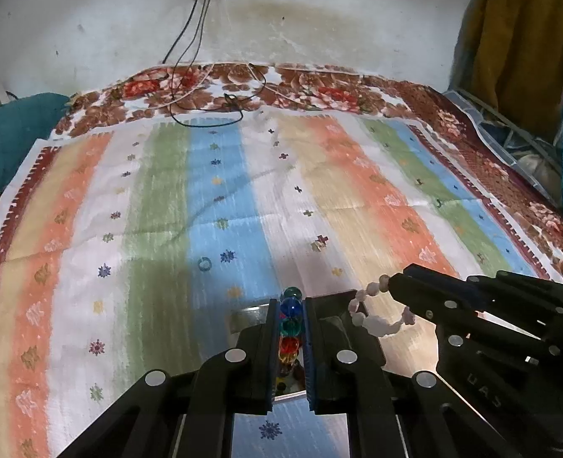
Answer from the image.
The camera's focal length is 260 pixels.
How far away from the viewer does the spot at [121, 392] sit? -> 200 millimetres
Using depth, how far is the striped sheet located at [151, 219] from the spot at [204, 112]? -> 422 millimetres
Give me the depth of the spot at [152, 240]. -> 355 millimetres
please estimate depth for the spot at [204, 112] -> 662 millimetres
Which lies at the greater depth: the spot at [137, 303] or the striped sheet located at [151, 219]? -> the striped sheet located at [151, 219]
